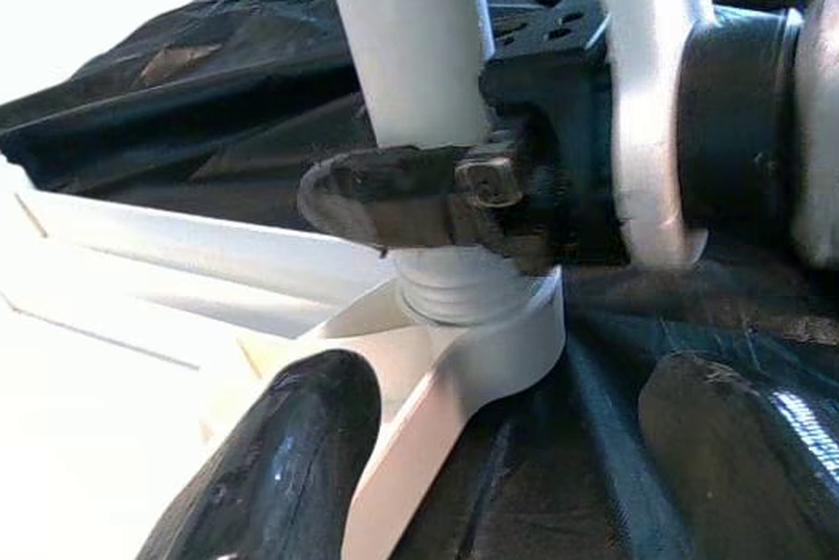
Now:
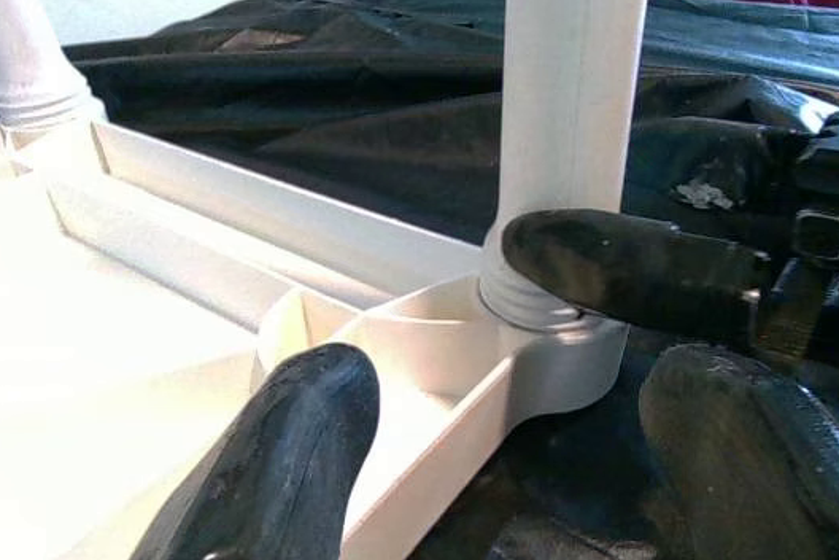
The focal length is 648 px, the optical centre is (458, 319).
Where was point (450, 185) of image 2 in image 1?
hidden
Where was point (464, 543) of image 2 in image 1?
[432, 547]
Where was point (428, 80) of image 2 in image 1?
[342, 67]
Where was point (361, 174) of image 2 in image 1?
[291, 182]
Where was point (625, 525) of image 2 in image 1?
[584, 498]
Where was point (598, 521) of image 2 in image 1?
[558, 498]
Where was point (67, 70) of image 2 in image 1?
out of view
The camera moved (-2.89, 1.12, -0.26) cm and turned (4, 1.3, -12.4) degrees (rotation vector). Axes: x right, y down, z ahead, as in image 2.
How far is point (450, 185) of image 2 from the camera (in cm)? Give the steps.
Match in image 1: hidden, so can't triangulate
Estimated depth ≈ 32.8 cm
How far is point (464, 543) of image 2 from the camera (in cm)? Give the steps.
Match in image 1: (432, 547)
Lens distortion: small
Corrected for the turn = (432, 547) rotated by (-4, -1.3, 12.4) degrees = (362, 586)
Parallax in x = 362 − 464 = -102 px
Pixels from centre = 362 − 458 = -96 px
Depth = (focal length × move right − pixels from centre × move ahead) / parallax = (648 × (-2.89) − (-96) × (-0.26)) / (-102) = (-1872.72 − 24.96) / (-102) = -1897.68 / (-102) = 18.6 cm
